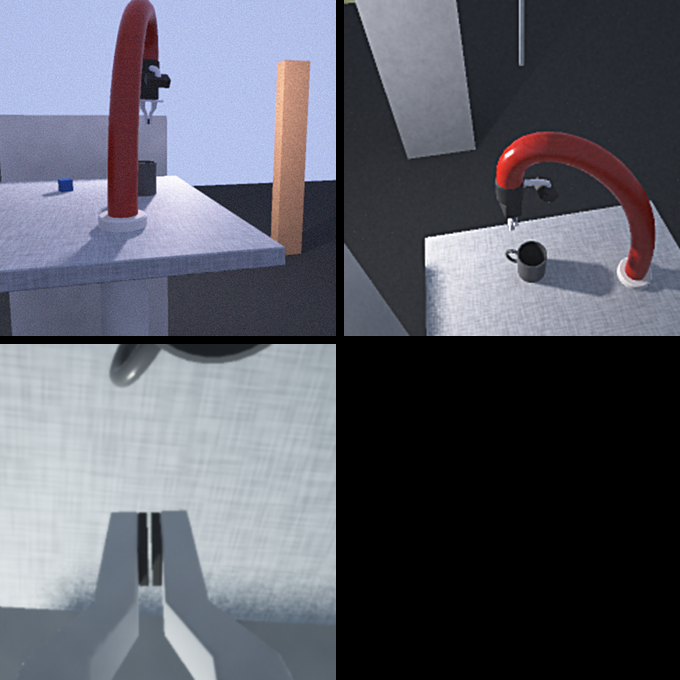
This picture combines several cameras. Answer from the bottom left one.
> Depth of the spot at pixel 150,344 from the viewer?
0.208 meters
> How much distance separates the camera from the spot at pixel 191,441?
0.326 meters
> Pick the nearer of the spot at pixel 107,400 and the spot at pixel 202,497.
the spot at pixel 107,400
